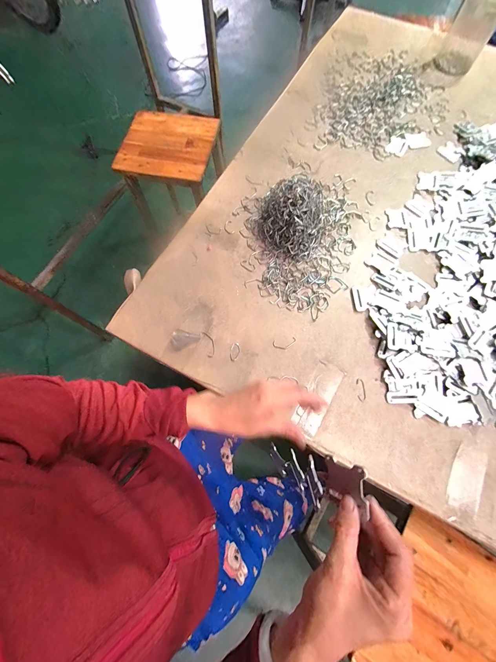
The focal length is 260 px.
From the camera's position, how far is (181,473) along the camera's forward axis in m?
0.392

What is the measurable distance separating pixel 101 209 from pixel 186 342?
98.5 cm

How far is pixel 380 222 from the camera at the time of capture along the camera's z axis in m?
0.558

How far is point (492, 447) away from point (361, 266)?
0.365 meters

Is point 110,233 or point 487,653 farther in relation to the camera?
point 110,233

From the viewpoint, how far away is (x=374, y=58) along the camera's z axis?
73.4 cm

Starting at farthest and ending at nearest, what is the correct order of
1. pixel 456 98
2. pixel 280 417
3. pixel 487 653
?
pixel 456 98
pixel 487 653
pixel 280 417

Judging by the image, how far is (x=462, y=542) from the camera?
500 millimetres

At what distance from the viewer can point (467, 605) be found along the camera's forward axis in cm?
47.6

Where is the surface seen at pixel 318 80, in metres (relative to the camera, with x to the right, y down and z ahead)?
(0.190, -0.670, 0.706)

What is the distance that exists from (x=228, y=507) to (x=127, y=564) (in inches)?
12.88

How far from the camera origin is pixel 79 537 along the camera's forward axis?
0.196 m

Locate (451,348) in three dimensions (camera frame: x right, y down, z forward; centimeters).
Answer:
(33.4, 2.9, 43.3)

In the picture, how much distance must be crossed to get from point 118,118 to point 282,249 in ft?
7.203

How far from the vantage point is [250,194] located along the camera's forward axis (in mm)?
581

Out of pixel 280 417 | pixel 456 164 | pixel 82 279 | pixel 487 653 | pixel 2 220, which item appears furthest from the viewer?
pixel 2 220

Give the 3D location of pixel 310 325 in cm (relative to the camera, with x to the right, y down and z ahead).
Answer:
(11.6, -1.0, 48.5)

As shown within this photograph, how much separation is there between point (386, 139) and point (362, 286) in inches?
16.38

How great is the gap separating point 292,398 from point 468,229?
526 mm

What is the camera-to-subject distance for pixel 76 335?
1.364 m

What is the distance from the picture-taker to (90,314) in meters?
1.382

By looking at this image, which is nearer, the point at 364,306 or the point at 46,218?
the point at 364,306

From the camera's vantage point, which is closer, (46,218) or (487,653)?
(487,653)
